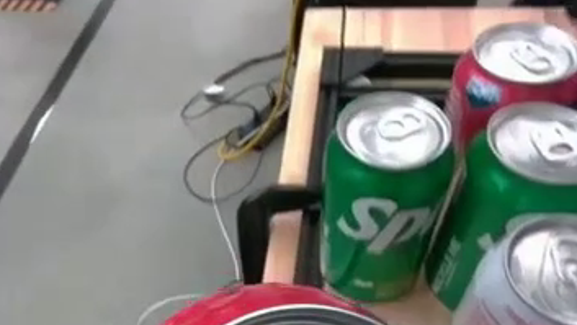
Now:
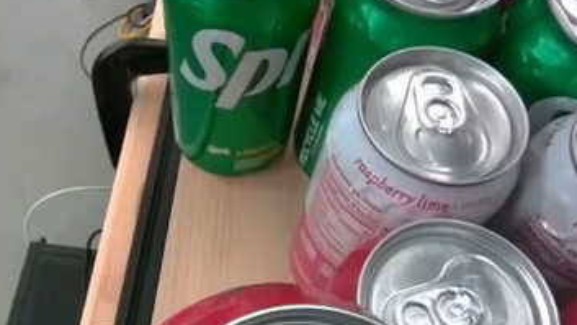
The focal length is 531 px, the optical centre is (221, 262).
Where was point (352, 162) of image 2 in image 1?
[500, 308]
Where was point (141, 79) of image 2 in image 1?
[277, 216]
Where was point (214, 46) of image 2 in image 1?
[371, 209]
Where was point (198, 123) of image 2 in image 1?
[347, 263]
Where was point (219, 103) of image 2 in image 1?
[370, 248]
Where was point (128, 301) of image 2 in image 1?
out of view
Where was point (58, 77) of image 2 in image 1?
[164, 195]
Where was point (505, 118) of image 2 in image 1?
out of view
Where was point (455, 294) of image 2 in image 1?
out of view
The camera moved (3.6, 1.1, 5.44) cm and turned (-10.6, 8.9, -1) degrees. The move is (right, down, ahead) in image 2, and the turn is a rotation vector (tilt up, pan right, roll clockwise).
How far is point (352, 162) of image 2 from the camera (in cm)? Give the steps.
In image 1: (500, 308)
Lens distortion: small
With the camera's turn undone = (500, 308) rotated by (10.6, -8.9, 1) degrees = (402, 213)
Parallax in y = 213 - 162 = 51 px
Pixels from centre = 213 - 262 = -49 px
Depth = (focal length * move down - pixels from centre * move ahead) / parallax = (531 * 1.1 - (-49) * 5.44) / 51 = (584.1 - (-266.56)) / 51 = 850.66 / 51 = 16.7 cm
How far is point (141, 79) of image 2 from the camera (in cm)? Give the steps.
In image 1: (277, 216)
Lens distortion: small
With the camera's turn undone = (277, 216) rotated by (10.6, -8.9, 1) degrees = (196, 115)
Parallax in x = 196 - 141 = 55 px
Pixels from centre = 196 - 221 = -25 px
Depth = (focal length * move right - pixels from centre * move ahead) / parallax = (531 * 3.6 - (-25) * 5.44) / 55 = (1911.6 - (-136)) / 55 = 2047.6 / 55 = 37.2 cm
